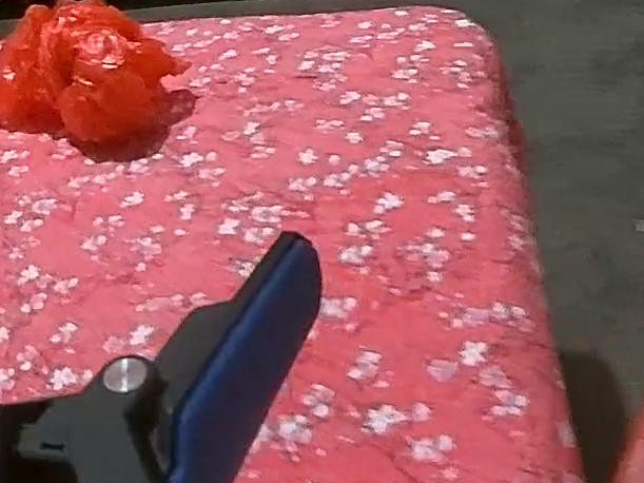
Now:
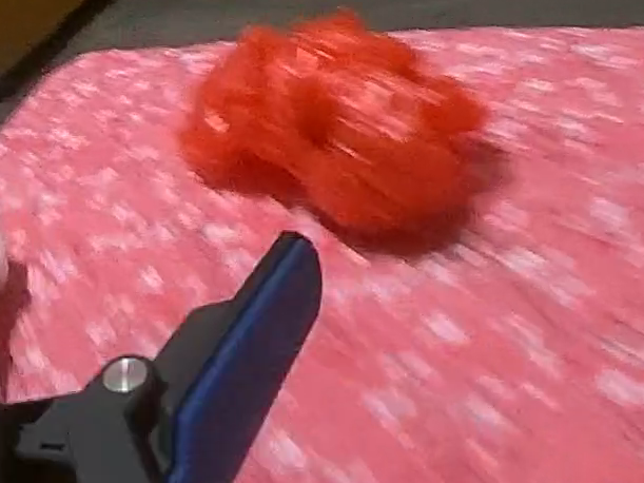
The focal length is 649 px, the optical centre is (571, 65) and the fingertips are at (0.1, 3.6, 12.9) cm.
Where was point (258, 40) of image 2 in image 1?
[36, 14]
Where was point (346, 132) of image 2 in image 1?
[81, 67]
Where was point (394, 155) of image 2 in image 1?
[109, 82]
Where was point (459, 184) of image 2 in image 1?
[159, 112]
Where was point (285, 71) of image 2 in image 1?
[48, 31]
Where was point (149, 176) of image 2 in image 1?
out of view
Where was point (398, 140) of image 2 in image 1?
[112, 72]
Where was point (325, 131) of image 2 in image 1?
[70, 69]
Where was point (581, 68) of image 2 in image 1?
[261, 41]
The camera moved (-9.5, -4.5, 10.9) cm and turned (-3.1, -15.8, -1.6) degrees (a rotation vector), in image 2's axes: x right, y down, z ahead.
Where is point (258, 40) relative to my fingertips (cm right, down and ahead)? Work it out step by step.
Same point in image 1: (36, 14)
Lens distortion: too large to triangulate
Depth ≈ 24.7 cm
Right of the camera ≈ -13.0 cm
Down from the camera ≈ -1.0 cm
Offset = (right, down, depth) − fingertips = (-13.0, -1.0, 24.7) − (0.1, 3.6, 12.9) = (-13.1, -4.6, 11.8) cm
Would the fingertips close on that exact spot? no
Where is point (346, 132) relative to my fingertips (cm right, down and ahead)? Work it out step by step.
Same point in image 1: (81, 67)
Lens distortion: large, but it mostly cancels out here
Corrected for the turn = (81, 67) rotated by (3.1, 15.8, 1.6) degrees = (319, 24)
Shift in y = 24 − 132 = -108 px
Pixels from centre = 24 − 65 = -41 px
Depth = (focal length × move down − pixels from centre × move ahead) / shift = (649 × (-4.5) − (-41) × 10.9) / (-108) = (-2920.5 − (-446.9)) / (-108) = -2473.6 / (-108) = 22.9 cm
Right of the camera ≈ -8.3 cm
Down from the camera ≈ 2.5 cm
Offset = (right, down, depth) − fingertips = (-8.3, 2.5, 22.9) − (0.1, 3.6, 12.9) = (-8.4, -1.1, 10.0) cm
Would the fingertips close on that exact spot? no
